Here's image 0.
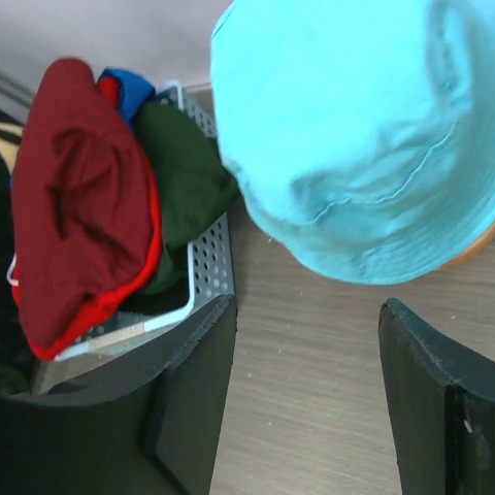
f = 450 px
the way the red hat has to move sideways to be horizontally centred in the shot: right.
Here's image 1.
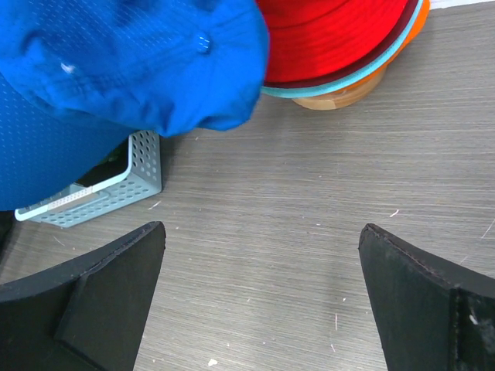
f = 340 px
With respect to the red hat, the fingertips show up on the left side of the frame.
